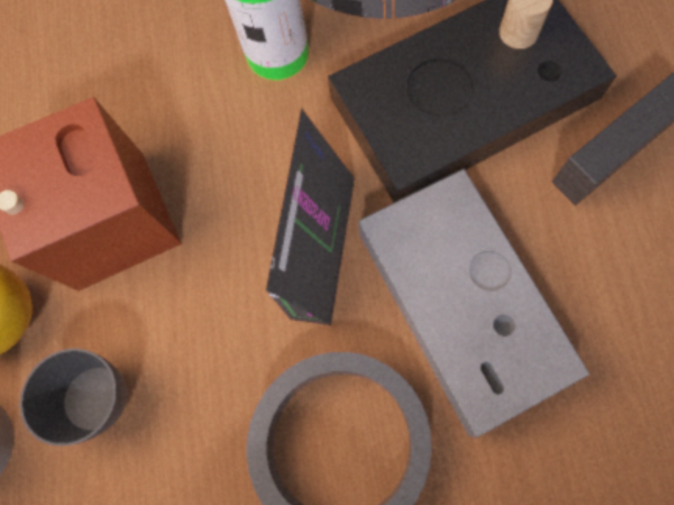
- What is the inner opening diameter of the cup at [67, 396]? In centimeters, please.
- 4.6 cm.
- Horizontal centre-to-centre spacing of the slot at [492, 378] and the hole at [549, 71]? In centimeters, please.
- 19.2 cm.
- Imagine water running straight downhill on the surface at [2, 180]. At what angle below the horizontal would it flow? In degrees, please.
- 0 deg.
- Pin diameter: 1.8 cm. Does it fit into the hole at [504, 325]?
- No.
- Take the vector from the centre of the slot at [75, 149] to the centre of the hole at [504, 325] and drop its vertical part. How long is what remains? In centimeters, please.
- 24.0 cm.
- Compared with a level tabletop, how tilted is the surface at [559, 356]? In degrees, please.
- 0 deg.
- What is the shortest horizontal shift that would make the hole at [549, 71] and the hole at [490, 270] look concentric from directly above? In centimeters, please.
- 13.5 cm.
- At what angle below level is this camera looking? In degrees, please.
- 73 deg.
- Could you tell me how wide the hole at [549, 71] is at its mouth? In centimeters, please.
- 1.5 cm.
